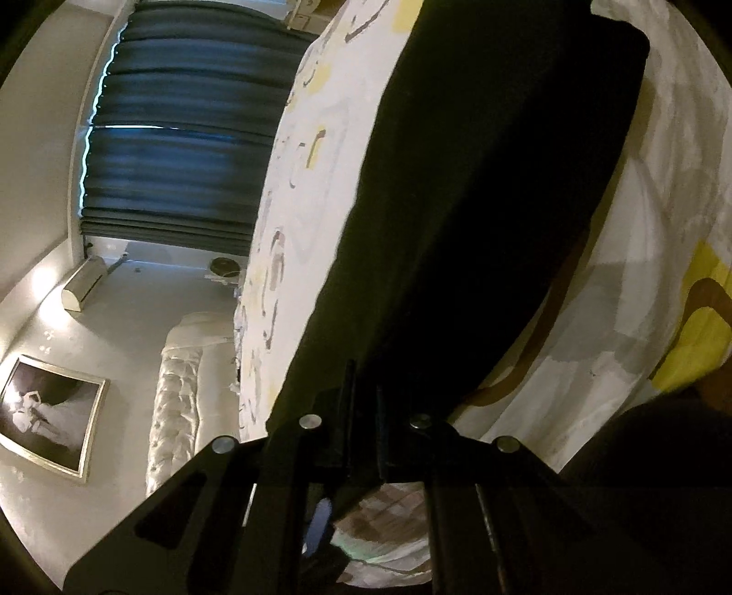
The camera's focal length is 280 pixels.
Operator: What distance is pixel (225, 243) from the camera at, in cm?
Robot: 293.5 centimeters
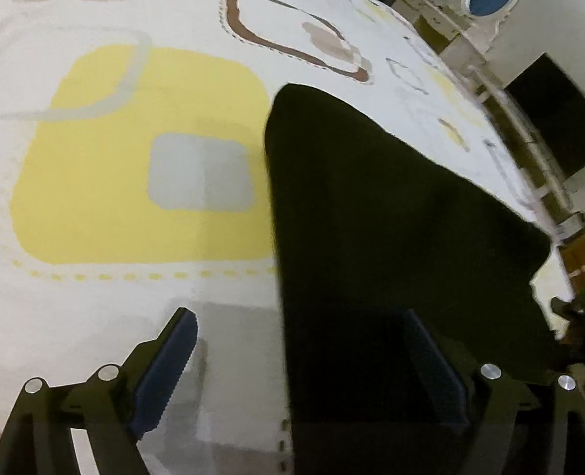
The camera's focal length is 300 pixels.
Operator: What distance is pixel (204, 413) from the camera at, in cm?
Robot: 10.1 centimeters
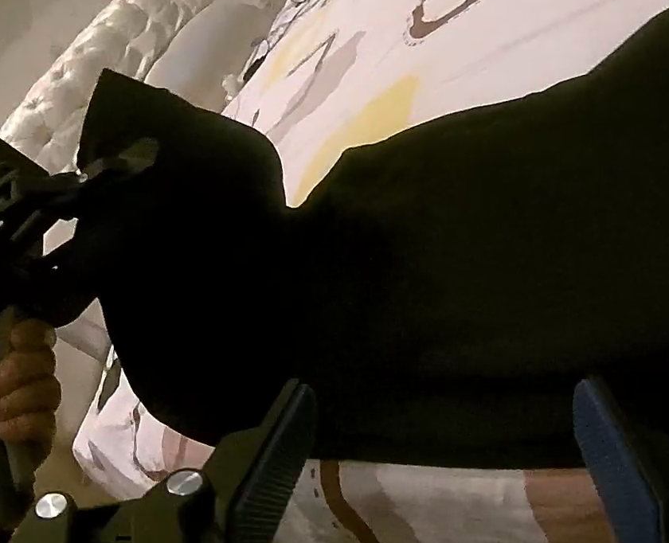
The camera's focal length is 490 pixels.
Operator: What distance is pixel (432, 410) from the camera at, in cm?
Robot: 20.0 centimeters
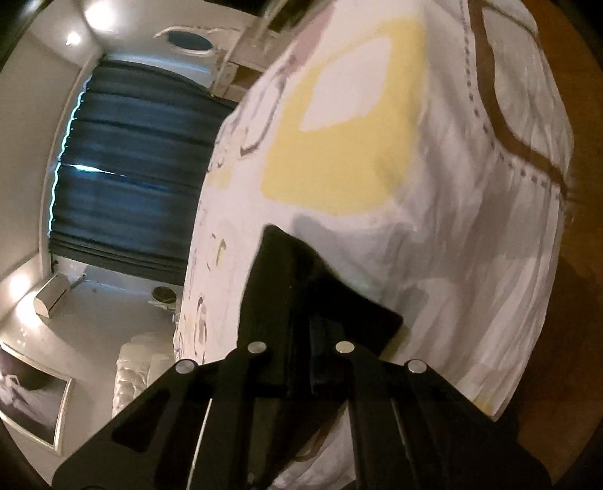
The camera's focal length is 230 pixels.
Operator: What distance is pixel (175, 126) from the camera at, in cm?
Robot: 241.7 centimeters
